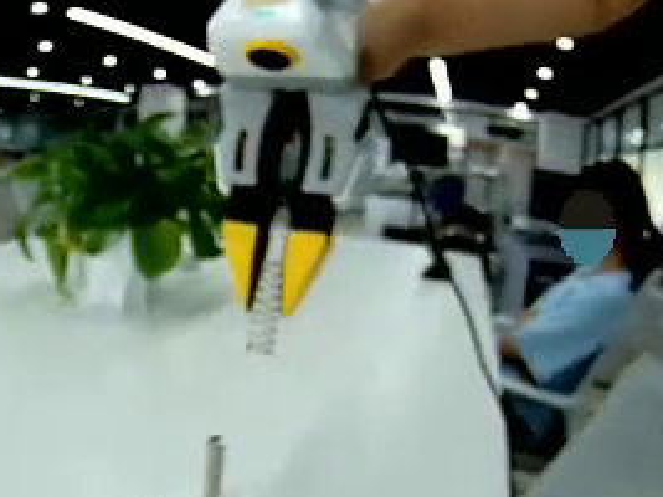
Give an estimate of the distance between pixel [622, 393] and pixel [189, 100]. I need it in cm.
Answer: Somewhere around 596.4 cm.
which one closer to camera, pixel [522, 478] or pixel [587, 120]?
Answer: Should be pixel [522, 478].
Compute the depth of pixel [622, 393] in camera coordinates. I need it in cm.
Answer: 34.2 cm from the camera.
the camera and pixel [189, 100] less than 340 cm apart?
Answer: No
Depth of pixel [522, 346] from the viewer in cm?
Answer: Maybe 116.3 cm.
